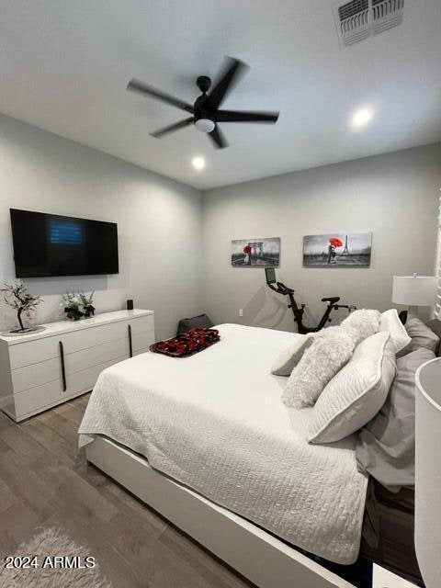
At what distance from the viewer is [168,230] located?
163 inches

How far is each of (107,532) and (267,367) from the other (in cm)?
124

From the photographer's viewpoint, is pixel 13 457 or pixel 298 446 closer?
pixel 298 446

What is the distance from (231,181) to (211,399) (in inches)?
150

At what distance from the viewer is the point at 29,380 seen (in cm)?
224

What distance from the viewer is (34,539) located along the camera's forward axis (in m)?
1.27

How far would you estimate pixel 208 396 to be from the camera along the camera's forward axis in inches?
53.7

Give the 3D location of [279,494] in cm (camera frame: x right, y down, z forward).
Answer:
(23, 78, 99)

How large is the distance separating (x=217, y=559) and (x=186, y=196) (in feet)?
14.4

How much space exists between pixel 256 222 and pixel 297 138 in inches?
59.8

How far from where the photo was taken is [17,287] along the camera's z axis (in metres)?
2.52

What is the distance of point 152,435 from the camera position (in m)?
1.35

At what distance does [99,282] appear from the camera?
10.7ft

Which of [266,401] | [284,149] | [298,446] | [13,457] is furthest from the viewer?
[284,149]

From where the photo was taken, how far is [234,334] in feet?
8.36

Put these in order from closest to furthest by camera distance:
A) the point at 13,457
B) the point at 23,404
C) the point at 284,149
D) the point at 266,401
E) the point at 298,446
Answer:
the point at 298,446 < the point at 266,401 < the point at 13,457 < the point at 23,404 < the point at 284,149

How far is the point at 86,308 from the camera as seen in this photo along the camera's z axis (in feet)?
9.53

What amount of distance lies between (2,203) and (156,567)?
303 cm

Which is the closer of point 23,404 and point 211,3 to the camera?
point 211,3

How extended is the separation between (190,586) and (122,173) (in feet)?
12.7

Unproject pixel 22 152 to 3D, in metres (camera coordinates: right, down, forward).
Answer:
(-1.95, -1.40, 2.51)

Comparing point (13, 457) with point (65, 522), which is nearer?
point (65, 522)

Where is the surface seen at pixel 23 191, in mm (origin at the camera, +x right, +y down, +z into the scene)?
(-1963, -1020, 2541)
